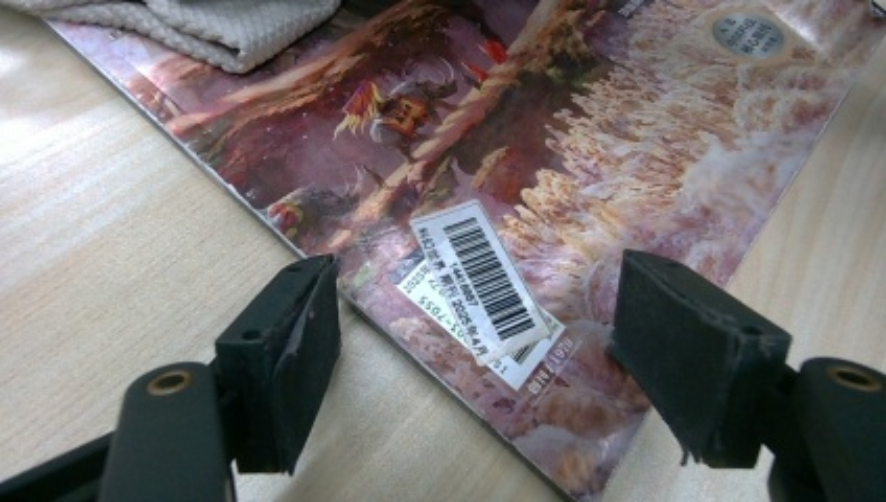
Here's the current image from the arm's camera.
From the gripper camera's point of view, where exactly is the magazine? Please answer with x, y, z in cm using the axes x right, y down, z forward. (1.0, -3.1, 12.8)
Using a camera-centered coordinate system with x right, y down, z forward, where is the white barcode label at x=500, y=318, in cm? (1.3, 1.5, 10.4)
